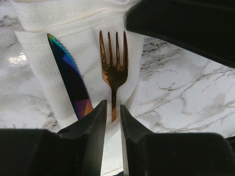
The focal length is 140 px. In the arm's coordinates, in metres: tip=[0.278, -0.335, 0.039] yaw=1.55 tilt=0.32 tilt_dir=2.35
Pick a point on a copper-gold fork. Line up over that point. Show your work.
Copper-gold fork: pixel (114, 70)
Spot straight below the gripper: (111, 103)
Error right in the image ≈ 0.005 m
Error up in the image ≈ 0.039 m
Image right, in the arm's axes = (cos(yaw), sin(yaw)) = (cos(1.55), sin(1.55)) = (0.021, 1.000)
Image up, in the arm's axes = (-sin(yaw), cos(yaw)) = (-1.000, 0.021)
Move = error right × image right + error up × image up = 0.005 × (0.021, 1.000) + 0.039 × (-1.000, 0.021) = (-0.039, 0.006) m
Target = tip + move = (0.278, -0.335) + (-0.039, 0.006) = (0.239, -0.329) m
Distance to move = √((-0.039)² + 0.006²) = 0.039 m
Lined up to begin with (within 0.02 m)? 0.039 ≥ 0.02, so no
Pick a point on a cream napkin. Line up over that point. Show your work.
Cream napkin: pixel (92, 22)
Spot straight below the gripper: (111, 103)
Error right in the image ≈ -0.010 m
Error up in the image ≈ 0.081 m
Image right, in the arm's axes = (cos(yaw), sin(yaw)) = (cos(1.55), sin(1.55)) = (0.021, 1.000)
Image up, in the arm's axes = (-sin(yaw), cos(yaw)) = (-1.000, 0.021)
Move = error right × image right + error up × image up = -0.010 × (0.021, 1.000) + 0.081 × (-1.000, 0.021) = (-0.081, -0.008) m
Target = tip + move = (0.278, -0.335) + (-0.081, -0.008) = (0.197, -0.343) m
Distance to move = √((-0.081)² + (-0.008)²) = 0.081 m
Lined up to begin with (within 0.02 m)? 0.081 ≥ 0.02, so no
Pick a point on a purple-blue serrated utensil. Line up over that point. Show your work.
Purple-blue serrated utensil: pixel (70, 78)
Spot straight below the gripper: (111, 103)
Error right in the image ≈ -0.035 m
Error up in the image ≈ 0.036 m
Image right, in the arm's axes = (cos(yaw), sin(yaw)) = (cos(1.55), sin(1.55)) = (0.021, 1.000)
Image up, in the arm's axes = (-sin(yaw), cos(yaw)) = (-1.000, 0.021)
Move = error right × image right + error up × image up = -0.035 × (0.021, 1.000) + 0.036 × (-1.000, 0.021) = (-0.037, -0.034) m
Target = tip + move = (0.278, -0.335) + (-0.037, -0.034) = (0.241, -0.369) m
Distance to move = √((-0.037)² + (-0.034)²) = 0.050 m
Lined up to begin with (within 0.02 m)? 0.050 ≥ 0.02, so no
